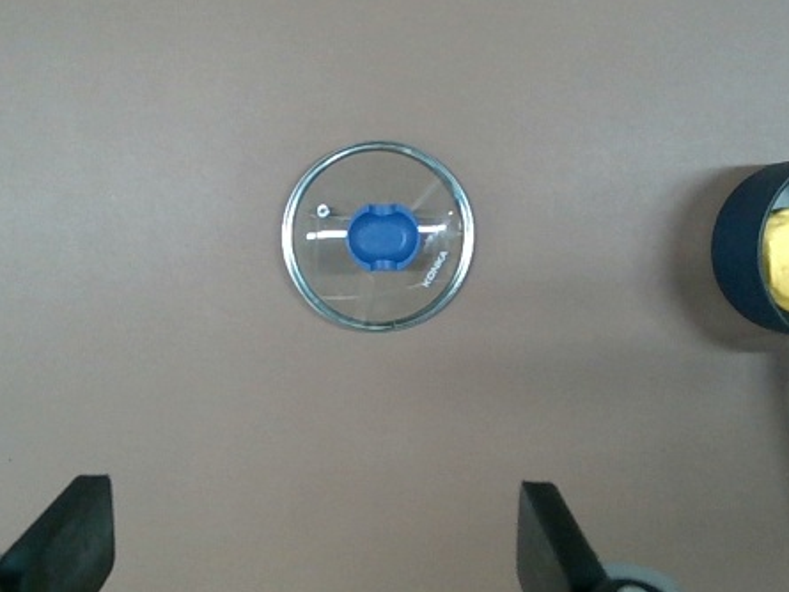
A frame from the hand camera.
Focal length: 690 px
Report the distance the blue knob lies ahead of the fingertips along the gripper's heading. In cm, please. about 41.8 centimeters
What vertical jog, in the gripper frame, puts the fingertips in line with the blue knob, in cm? 4.3 centimeters up
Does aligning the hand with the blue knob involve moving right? yep
